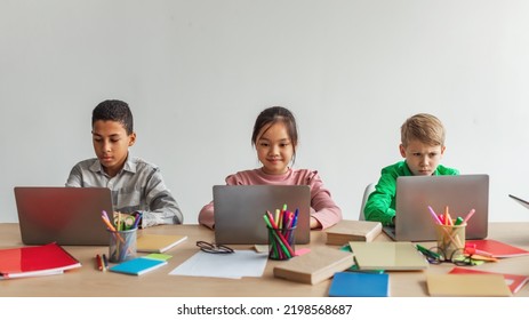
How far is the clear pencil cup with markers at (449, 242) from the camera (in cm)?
120.3
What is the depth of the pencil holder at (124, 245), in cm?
120.4
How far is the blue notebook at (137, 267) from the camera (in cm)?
115.5
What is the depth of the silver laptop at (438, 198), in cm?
134.5
